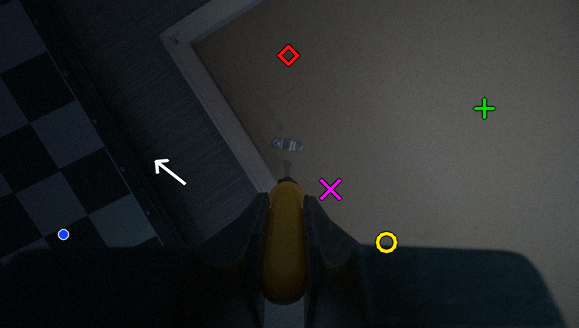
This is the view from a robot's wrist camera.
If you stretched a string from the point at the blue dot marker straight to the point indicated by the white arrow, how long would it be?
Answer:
8.1 centimetres
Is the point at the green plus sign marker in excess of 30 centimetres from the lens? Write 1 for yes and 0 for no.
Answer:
0
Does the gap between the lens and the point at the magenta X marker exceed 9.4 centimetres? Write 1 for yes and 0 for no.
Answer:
1
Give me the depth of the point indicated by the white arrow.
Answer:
22.6 centimetres
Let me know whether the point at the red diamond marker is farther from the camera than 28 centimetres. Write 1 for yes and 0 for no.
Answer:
0
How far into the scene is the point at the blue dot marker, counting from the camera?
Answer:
20.9 centimetres
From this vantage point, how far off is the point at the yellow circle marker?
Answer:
23.7 centimetres
